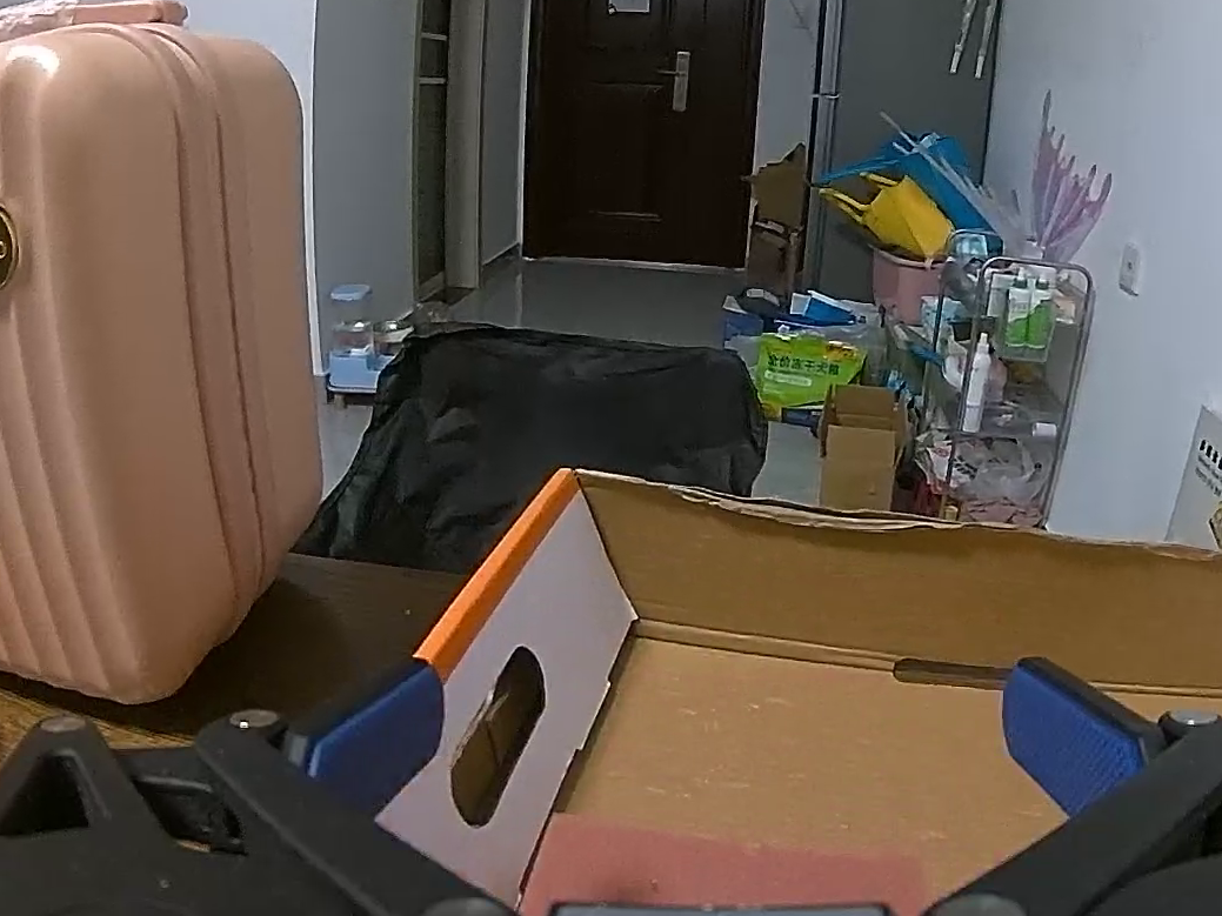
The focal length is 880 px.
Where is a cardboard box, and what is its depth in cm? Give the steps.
Pixel: (863, 426)
Edge pixels: (819, 447), (899, 449)
Span in pixels = sqrt((899 - 819)**2 + (449 - 447)**2) = 80 px
Real span ~ 17.8 cm
Depth = focal length * real span / span in pixels = 880 * 17.8 / 80 = 195.8 cm
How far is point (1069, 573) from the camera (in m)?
0.313
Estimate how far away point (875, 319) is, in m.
2.567
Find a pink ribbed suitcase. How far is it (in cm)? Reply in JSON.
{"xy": [54, 421], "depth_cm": 20.4}
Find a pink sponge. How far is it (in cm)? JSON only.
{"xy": [589, 861], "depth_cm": 20.0}
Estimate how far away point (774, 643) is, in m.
0.342
